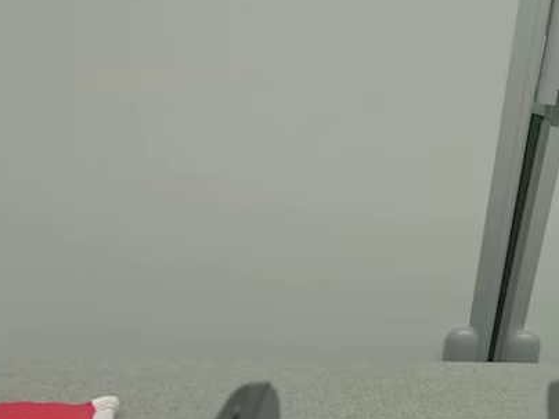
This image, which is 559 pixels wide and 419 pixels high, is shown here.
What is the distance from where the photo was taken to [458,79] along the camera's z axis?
0.664 metres

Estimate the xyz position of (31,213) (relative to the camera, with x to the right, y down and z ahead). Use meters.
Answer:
(-0.230, 0.008, 0.722)

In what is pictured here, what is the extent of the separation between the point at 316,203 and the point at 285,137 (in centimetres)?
7.0

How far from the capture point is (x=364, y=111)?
0.677 metres

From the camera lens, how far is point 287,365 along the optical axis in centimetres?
42.0

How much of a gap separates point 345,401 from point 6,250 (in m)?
0.474

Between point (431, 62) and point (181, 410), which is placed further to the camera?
point (431, 62)

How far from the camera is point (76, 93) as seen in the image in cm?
68.6

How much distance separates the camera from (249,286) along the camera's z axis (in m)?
0.737

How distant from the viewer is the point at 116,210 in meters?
0.717

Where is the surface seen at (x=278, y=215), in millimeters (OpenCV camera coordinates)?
(2, 6, 711)

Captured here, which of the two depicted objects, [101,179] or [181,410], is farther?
[101,179]

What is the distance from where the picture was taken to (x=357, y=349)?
2.473 feet

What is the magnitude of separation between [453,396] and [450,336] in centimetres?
38.5

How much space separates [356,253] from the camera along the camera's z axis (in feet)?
2.362

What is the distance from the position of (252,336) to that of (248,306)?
36 mm

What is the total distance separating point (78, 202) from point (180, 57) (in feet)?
0.561

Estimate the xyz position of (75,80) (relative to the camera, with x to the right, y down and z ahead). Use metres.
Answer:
(-0.172, -0.108, 0.683)

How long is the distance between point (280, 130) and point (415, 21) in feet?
0.523

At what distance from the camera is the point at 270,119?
0.684 metres

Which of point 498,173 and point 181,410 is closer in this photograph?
point 181,410
